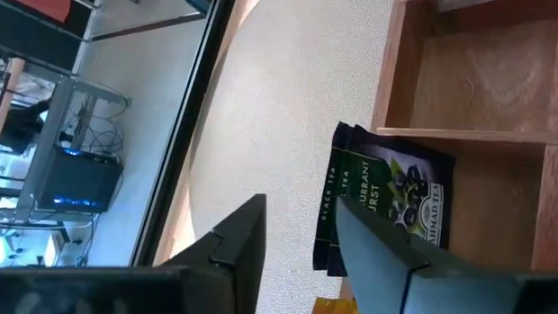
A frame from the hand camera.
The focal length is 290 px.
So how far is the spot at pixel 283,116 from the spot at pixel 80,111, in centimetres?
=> roughly 313.2 centimetres
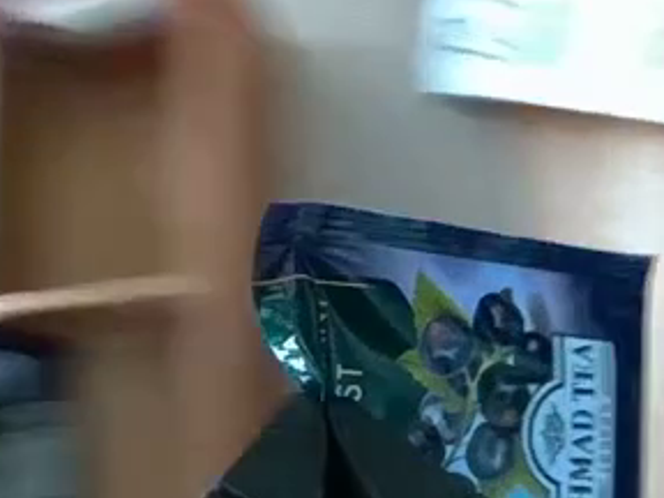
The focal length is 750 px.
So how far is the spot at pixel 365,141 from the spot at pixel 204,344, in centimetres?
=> roughly 8.2 centimetres
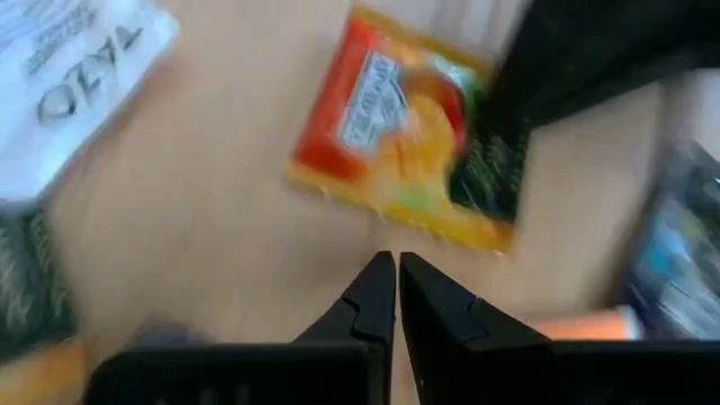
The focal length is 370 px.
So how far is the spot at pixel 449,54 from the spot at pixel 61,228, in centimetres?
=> roughly 13.4 centimetres
